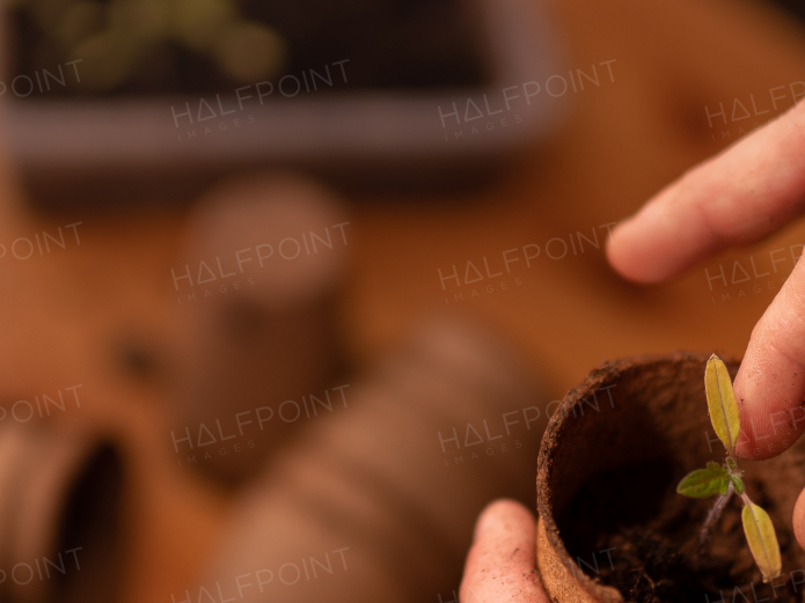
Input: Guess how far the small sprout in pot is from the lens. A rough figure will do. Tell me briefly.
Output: Roughly 245 mm.
